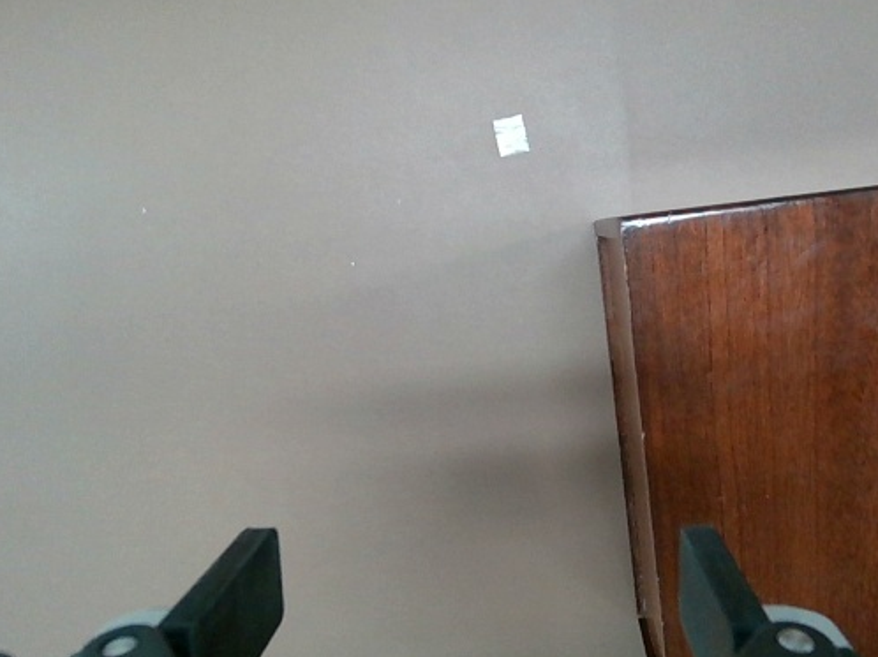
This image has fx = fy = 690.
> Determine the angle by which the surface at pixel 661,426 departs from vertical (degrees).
89 degrees
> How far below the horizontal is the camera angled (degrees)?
78 degrees
